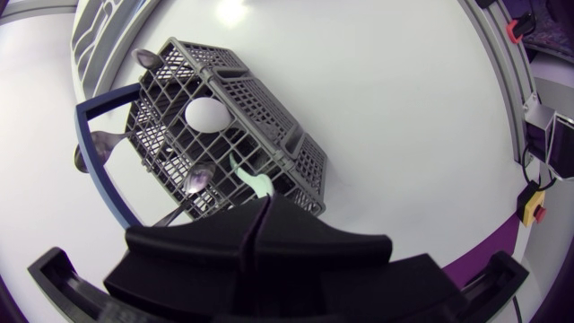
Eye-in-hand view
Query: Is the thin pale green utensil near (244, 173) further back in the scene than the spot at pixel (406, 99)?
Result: Nope.
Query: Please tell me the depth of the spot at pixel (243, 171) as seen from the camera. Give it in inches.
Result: 6.7 in.
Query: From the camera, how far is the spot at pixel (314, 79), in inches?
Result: 9.7 in.
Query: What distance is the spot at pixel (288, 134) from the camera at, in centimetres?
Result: 20.6 cm.
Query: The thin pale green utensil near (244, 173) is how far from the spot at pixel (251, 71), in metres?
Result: 0.158 m.
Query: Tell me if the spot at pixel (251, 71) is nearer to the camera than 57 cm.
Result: Yep.
